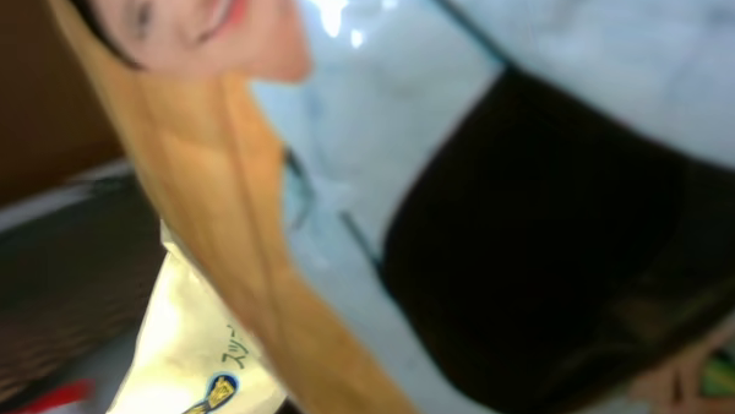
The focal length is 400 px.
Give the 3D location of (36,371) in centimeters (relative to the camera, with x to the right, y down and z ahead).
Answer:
(-36.2, 18.0, 43.4)

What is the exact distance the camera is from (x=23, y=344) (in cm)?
40.0

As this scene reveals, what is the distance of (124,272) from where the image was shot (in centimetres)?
44.7

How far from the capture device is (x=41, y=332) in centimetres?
40.7

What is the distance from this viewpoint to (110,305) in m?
0.465

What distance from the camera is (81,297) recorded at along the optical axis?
42.1cm

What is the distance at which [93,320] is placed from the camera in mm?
456

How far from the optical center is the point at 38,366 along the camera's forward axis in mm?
434

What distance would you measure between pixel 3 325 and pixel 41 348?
0.223 ft

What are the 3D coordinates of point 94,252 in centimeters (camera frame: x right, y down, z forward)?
(-27.5, 4.6, 40.0)

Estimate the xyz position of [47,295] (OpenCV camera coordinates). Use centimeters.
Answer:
(-31.2, 8.7, 38.7)

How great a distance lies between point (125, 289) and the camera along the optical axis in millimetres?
465

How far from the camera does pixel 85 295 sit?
16.70 inches
